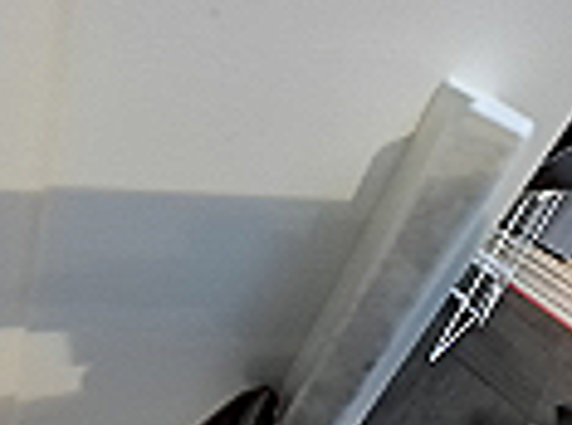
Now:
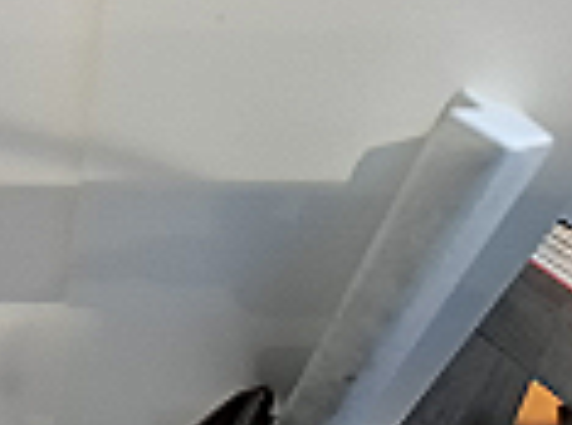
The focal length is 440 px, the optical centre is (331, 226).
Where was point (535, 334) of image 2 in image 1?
[531, 373]
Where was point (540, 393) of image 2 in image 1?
out of view
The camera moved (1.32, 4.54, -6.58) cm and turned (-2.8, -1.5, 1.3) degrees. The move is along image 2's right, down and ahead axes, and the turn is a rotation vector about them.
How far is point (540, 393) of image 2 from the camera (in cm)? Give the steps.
In image 1: out of view, so can't triangulate
Depth by eye ≈ 177.7 cm
